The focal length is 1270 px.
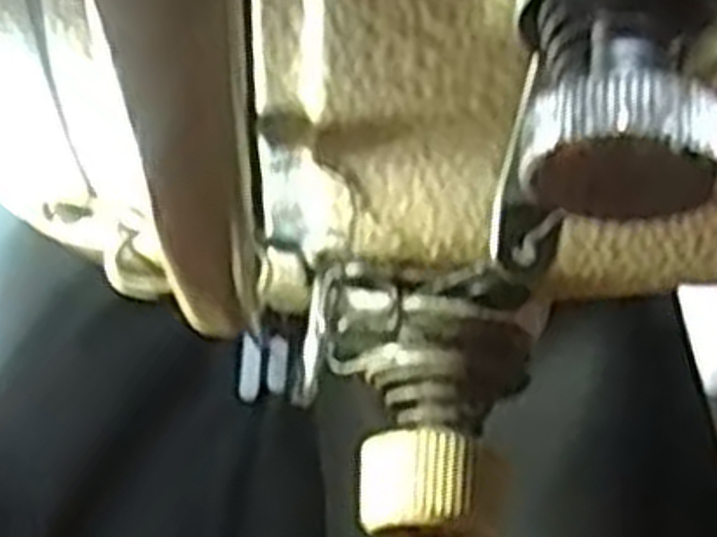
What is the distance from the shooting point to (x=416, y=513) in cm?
16.7

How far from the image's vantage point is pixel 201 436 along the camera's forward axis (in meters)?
0.31

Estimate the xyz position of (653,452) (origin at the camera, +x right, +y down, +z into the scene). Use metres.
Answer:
(0.061, 0.038, 0.274)

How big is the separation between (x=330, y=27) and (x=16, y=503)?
0.20 meters

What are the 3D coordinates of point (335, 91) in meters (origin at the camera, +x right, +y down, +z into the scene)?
(-0.002, -0.017, 0.125)

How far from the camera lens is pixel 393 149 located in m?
0.13

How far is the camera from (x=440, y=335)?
17.4cm

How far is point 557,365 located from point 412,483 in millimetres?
82

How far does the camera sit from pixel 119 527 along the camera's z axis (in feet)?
0.98

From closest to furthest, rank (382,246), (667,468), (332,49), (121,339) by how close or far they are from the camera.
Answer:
1. (332,49)
2. (382,246)
3. (667,468)
4. (121,339)

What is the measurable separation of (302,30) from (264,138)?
0.02 meters

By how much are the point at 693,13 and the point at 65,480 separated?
0.23 m

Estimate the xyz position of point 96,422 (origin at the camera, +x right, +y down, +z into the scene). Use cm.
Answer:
(-6.2, 3.7, 29.9)

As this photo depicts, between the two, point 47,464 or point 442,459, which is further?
point 47,464

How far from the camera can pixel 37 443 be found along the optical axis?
290mm

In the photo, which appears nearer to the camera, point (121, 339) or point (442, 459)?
point (442, 459)

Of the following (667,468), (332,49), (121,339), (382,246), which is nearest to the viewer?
(332,49)

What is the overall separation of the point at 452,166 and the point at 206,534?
188mm

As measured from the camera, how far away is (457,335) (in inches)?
6.84

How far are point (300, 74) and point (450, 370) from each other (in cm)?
6.2

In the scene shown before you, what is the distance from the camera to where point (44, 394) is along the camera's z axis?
29.3 centimetres

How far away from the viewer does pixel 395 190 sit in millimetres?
141

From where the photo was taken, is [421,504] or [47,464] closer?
[421,504]
